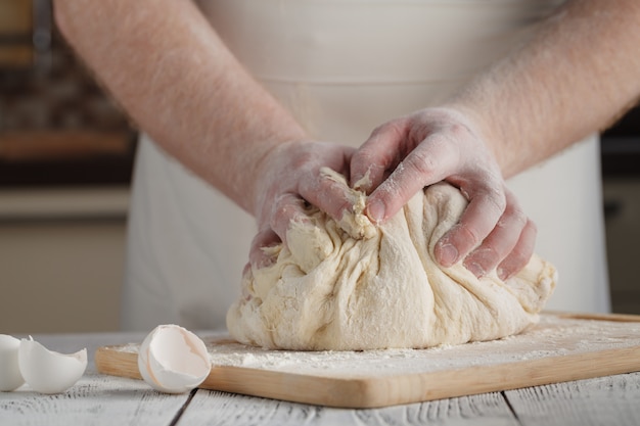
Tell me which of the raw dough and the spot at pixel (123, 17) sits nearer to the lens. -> raw dough
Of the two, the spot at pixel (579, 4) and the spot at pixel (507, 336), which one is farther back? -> spot at pixel (579, 4)
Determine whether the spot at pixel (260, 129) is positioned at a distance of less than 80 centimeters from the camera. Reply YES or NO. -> NO
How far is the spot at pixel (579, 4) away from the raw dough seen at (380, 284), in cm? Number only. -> 39.1
